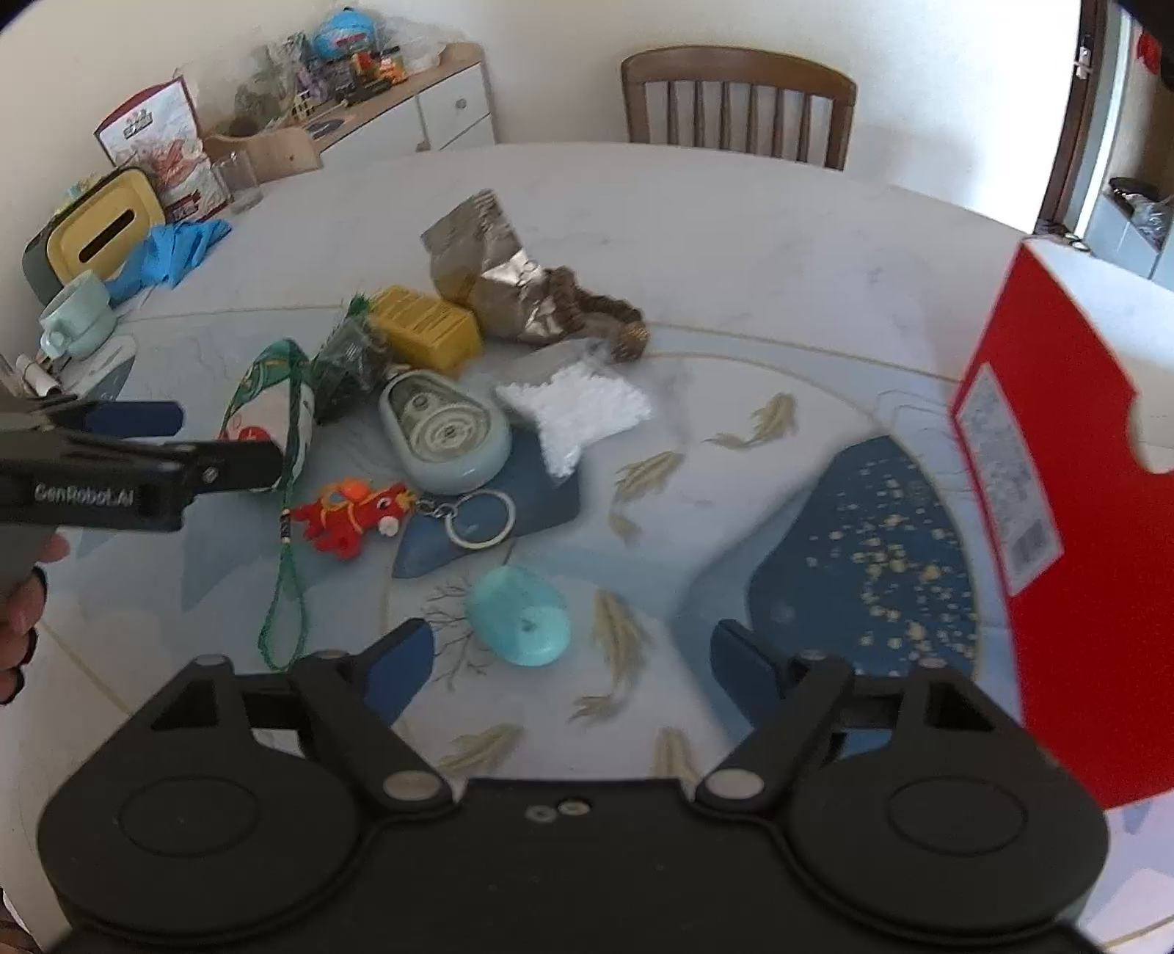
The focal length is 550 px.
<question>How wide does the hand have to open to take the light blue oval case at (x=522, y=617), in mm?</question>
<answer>40</answer>
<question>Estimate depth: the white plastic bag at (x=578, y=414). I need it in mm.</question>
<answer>231</answer>
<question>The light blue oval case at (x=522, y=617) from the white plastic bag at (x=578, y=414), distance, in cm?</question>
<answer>9.3</answer>
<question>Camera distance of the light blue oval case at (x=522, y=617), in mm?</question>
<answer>180</answer>
